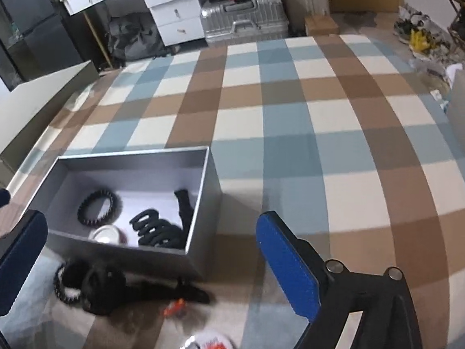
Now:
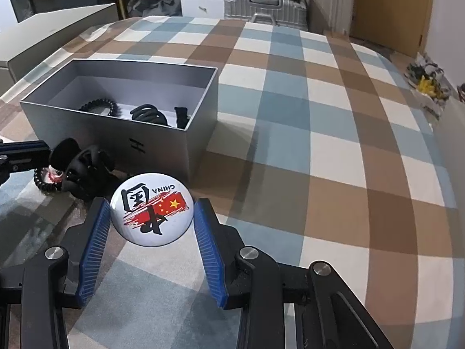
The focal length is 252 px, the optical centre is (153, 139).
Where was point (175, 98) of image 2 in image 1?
[174, 181]
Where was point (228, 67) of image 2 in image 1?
[221, 115]
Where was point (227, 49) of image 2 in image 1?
[216, 90]
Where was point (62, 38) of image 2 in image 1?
[47, 114]
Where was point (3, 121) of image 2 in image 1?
[11, 226]
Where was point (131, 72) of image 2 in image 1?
[120, 164]
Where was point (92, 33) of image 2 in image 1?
[76, 101]
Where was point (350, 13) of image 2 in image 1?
out of view
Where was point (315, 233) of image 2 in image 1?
hidden
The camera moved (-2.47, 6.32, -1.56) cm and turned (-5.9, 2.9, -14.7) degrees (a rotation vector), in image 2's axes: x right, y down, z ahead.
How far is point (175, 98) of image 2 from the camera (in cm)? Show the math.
Match in image 1: (174, 181)
Lens distortion: small
Without the rotation = (174, 181) rotated by (5.9, -2.9, 14.7) degrees = (153, 157)
Parallax in y = 157 - 98 = 59 px
Pixels from centre = 157 - 139 = 18 px
Depth = (focal length * move down - pixels from centre * move ahead) / parallax = (252 * 6.32 - 18 * (-1.56)) / 59 = (1592.64 - (-28.08)) / 59 = 1620.72 / 59 = 27.5 cm
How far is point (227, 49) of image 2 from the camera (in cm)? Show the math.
Match in image 1: (216, 90)
Lens distortion: too large to triangulate
Estimated depth ≈ 40.6 cm
